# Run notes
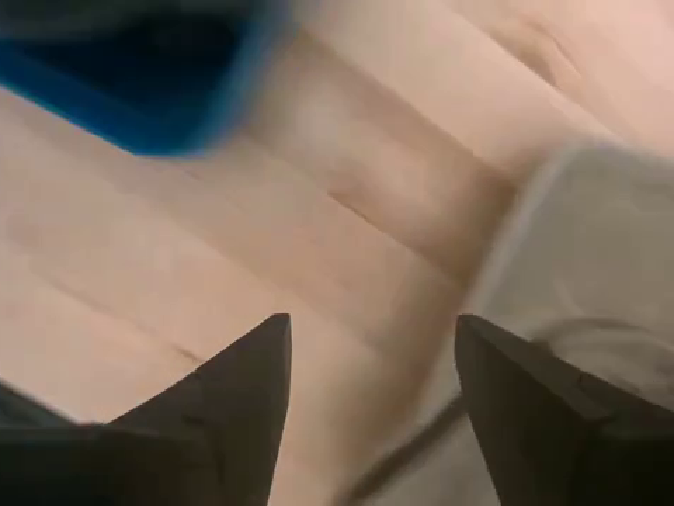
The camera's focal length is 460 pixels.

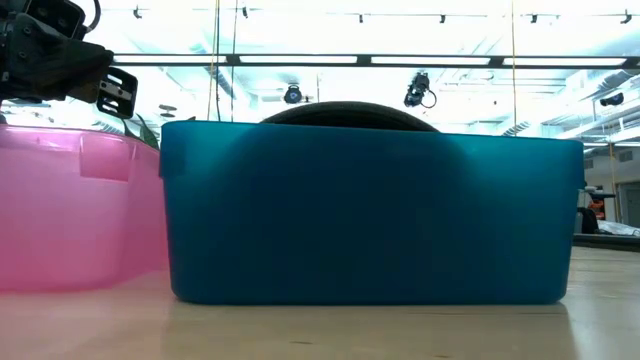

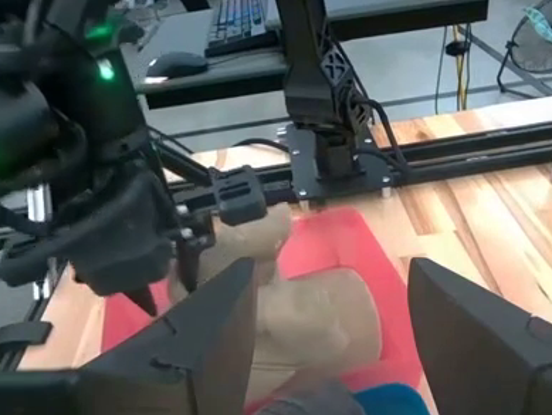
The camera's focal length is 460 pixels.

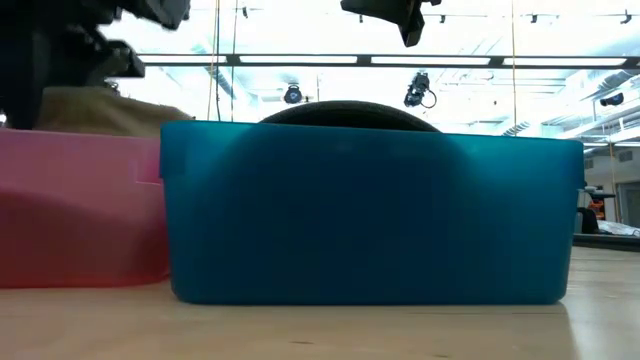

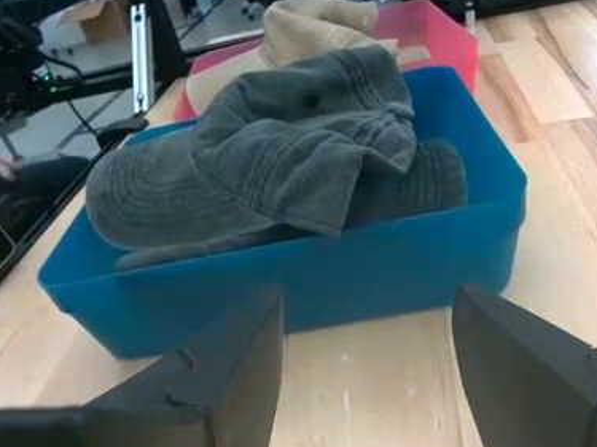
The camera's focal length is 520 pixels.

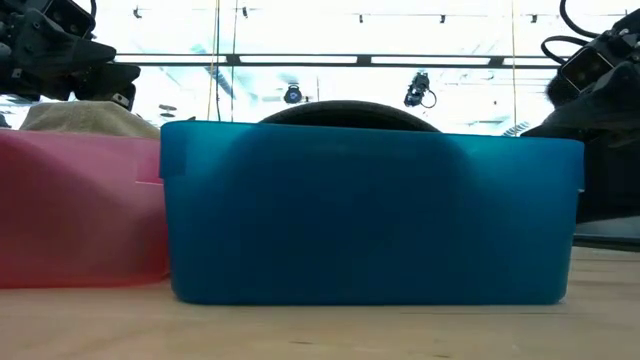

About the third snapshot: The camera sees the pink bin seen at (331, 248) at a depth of 496 mm.
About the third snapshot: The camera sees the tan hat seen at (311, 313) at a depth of 330 mm.
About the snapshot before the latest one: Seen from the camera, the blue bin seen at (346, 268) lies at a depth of 248 mm.
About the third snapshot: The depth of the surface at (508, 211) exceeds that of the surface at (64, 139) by 285 mm.
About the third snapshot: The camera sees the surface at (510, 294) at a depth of 432 mm.
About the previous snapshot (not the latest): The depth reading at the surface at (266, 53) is 457 mm.
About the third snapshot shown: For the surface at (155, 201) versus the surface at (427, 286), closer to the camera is the surface at (427, 286).
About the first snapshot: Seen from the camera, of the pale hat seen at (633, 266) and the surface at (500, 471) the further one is the pale hat seen at (633, 266).
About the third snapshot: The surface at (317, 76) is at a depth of 498 mm.
